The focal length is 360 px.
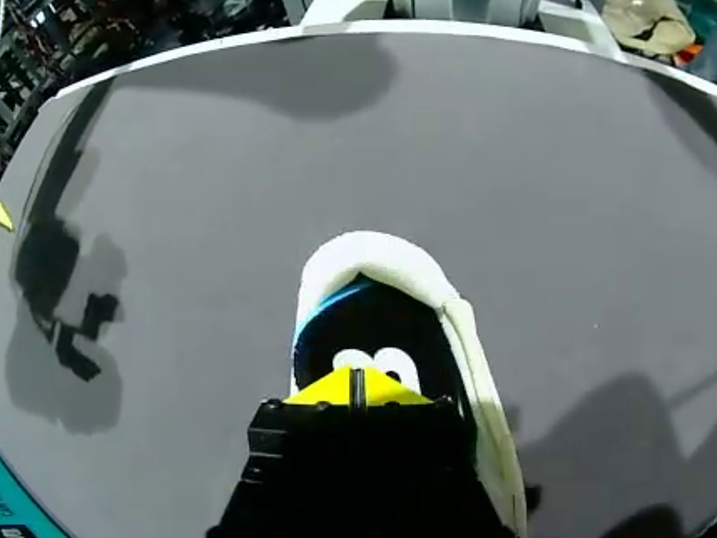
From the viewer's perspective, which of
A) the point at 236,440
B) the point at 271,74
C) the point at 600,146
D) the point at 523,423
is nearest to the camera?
the point at 523,423

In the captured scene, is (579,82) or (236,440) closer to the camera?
(236,440)

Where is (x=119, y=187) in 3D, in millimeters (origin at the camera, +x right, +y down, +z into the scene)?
(-259, -81, 311)

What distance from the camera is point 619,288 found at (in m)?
0.198

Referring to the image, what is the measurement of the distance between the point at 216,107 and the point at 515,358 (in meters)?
0.358

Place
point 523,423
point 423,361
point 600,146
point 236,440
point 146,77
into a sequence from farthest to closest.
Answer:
point 146,77 > point 600,146 > point 236,440 > point 523,423 > point 423,361

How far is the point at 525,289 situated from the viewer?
0.212 m

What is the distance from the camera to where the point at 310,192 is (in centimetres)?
26.4

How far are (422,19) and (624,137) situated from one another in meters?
0.558

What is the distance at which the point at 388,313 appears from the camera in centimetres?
11.7

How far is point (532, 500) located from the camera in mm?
164

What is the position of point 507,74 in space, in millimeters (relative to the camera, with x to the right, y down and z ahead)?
(143, -186, 283)

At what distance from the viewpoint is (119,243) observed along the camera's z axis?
0.930 ft

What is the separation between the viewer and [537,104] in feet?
0.867

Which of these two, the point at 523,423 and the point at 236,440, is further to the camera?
the point at 236,440

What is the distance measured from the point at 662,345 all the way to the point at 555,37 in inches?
13.93

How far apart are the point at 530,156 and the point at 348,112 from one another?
0.160 metres

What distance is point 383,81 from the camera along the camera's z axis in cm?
30.0

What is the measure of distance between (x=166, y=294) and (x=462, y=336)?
0.766ft

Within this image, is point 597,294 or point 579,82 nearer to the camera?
point 597,294

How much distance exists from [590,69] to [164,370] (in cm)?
49.3

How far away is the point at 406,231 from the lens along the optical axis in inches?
9.48

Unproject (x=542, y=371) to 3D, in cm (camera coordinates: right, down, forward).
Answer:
(11.2, 6.6, 19.2)
